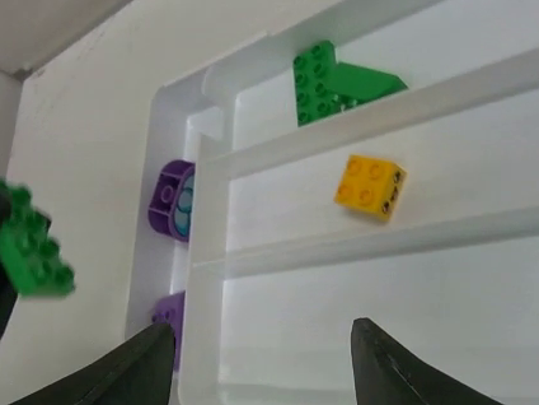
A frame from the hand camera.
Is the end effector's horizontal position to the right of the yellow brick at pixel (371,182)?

No.

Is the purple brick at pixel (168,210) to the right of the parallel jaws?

No.

